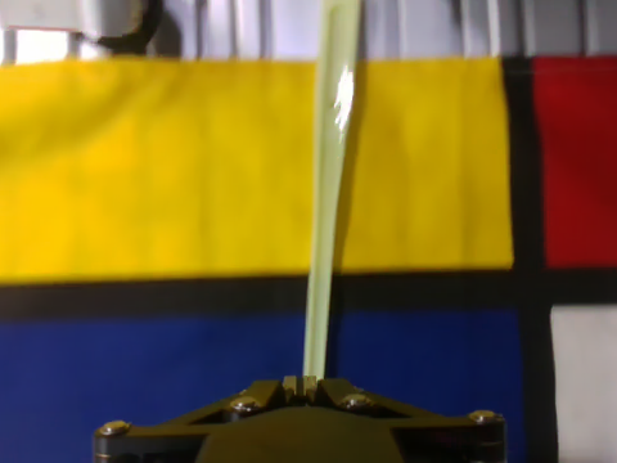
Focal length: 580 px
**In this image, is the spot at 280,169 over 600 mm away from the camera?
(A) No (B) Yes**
A

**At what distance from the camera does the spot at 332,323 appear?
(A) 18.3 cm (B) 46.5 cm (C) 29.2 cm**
C

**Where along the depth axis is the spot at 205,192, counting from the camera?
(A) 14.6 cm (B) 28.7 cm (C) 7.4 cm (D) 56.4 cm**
B

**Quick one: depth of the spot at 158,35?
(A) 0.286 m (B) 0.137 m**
A

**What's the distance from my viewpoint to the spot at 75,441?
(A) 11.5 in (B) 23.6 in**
A

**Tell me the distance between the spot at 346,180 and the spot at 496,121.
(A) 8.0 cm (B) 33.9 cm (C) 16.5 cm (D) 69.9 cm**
A

